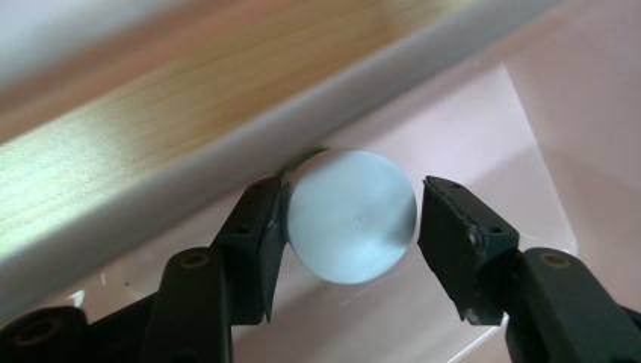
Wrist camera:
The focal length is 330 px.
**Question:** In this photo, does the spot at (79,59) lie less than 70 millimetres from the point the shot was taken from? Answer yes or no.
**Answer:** No

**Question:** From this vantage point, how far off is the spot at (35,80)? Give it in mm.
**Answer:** 122 millimetres

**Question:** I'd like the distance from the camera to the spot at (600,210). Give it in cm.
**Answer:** 16.2 centimetres

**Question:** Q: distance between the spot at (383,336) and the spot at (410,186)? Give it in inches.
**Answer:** 4.4 inches

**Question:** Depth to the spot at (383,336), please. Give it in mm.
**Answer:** 162 millimetres

